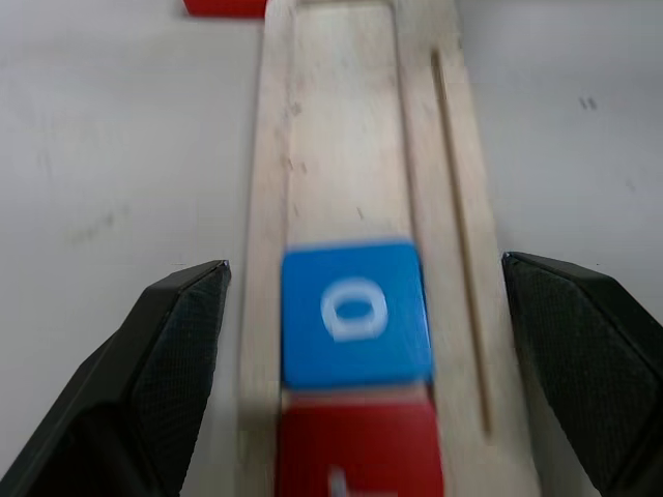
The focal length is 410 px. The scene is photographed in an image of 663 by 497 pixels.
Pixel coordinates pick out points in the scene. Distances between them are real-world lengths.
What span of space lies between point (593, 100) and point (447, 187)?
0.06 metres

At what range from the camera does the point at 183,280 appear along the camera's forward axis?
81 millimetres

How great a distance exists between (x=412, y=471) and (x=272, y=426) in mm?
29

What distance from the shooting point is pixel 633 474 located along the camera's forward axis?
0.06 metres

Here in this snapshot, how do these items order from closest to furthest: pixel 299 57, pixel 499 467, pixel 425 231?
pixel 499 467 → pixel 425 231 → pixel 299 57

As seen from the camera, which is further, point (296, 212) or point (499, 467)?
point (296, 212)

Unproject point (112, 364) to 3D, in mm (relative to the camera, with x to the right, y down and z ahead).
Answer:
(-33, 17, 61)

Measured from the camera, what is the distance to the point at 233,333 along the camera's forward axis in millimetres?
101

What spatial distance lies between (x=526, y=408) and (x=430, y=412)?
0.02m

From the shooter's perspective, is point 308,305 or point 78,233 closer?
point 308,305

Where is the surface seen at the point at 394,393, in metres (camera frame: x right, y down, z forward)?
(0.013, 0.030, 0.085)

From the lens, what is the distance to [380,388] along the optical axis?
8.5 centimetres

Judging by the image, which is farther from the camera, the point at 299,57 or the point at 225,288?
the point at 299,57

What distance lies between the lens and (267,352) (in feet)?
0.30

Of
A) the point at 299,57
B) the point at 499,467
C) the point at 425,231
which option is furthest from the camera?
the point at 299,57

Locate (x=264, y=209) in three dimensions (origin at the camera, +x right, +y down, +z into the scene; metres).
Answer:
(-0.018, -0.010, 0.109)

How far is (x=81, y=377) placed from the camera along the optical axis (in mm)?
61

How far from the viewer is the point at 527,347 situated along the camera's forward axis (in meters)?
0.09

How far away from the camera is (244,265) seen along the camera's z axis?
10.9 centimetres

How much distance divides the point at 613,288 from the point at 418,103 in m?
0.07

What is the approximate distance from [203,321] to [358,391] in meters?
0.04

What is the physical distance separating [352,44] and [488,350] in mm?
102

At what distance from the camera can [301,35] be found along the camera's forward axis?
13.4 cm
